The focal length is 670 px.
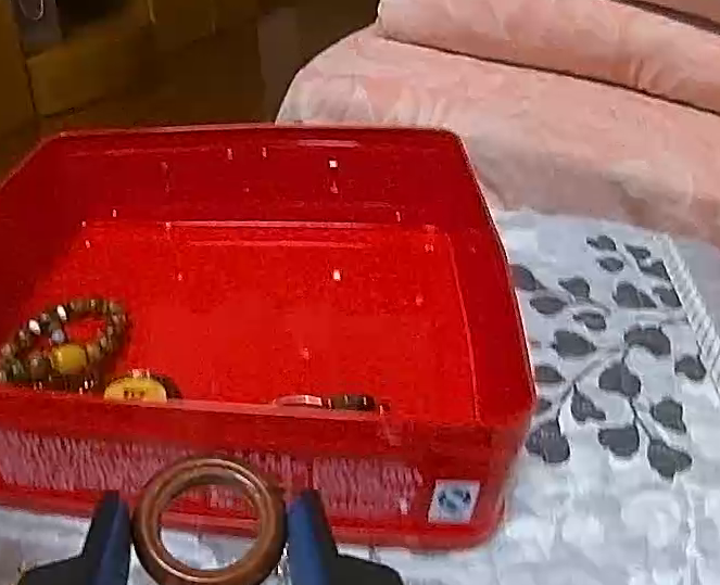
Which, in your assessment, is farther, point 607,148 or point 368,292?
point 607,148

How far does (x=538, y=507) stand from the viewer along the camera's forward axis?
0.249 meters

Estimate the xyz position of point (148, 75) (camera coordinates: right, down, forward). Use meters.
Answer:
(-0.704, -0.770, 2.161)

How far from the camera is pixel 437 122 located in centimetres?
76.0

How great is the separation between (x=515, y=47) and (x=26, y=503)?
840 mm

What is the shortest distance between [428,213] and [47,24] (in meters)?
1.815

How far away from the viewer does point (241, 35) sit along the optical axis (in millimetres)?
2664

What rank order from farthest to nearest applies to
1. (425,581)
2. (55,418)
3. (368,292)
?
(368,292) → (425,581) → (55,418)

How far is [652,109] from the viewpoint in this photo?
810 mm

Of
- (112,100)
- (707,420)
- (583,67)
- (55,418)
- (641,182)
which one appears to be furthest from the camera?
(112,100)

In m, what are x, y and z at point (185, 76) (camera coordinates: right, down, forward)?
(-0.579, -0.763, 2.190)

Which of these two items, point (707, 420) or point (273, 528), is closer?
point (273, 528)

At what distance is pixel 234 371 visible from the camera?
12.04 inches

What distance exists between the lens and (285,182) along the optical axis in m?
0.396

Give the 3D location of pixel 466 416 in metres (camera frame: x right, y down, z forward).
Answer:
(0.048, 0.053, 0.289)

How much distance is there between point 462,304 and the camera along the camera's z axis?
0.356 m

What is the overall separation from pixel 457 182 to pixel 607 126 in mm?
483

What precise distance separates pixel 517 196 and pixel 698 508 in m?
0.542

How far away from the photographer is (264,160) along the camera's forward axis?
0.388 metres

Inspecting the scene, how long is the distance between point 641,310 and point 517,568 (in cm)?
18.8

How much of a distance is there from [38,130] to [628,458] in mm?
1877

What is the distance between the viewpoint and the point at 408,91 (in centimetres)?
80.0

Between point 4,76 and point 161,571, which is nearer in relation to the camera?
point 161,571
